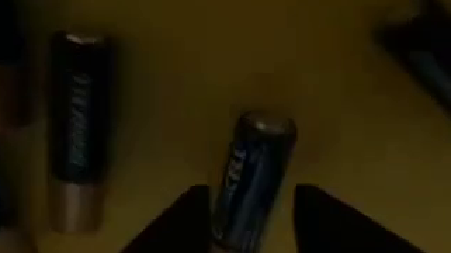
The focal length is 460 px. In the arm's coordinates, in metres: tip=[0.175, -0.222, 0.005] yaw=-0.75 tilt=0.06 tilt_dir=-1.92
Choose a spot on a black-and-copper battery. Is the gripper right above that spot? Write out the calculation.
Black-and-copper battery: at (246, 197)
Going straight down, the gripper lands at: (251, 207)
Error right in the picture: about -0.002 m
Error up in the picture: about 0.004 m
Picture right, in the arm's axes = (cos(yaw), sin(yaw)) = (cos(-0.75), sin(-0.75)) = (0.732, -0.682)
Picture up, in the arm's axes = (-sin(yaw), cos(yaw)) = (0.682, 0.732)
Move = error right * picture right + error up * picture up = -0.002 * (0.732, -0.682) + 0.004 * (0.682, 0.732) = (0.001, 0.004) m
New position = tip + move = (0.175, -0.222) + (0.001, 0.004) = (0.176, -0.218) m
Length of the move = sqrt(0.001^2 + 0.004^2) = 0.004 m
Lined up (within 0.02 m)? 0.004 < 0.02, so yes
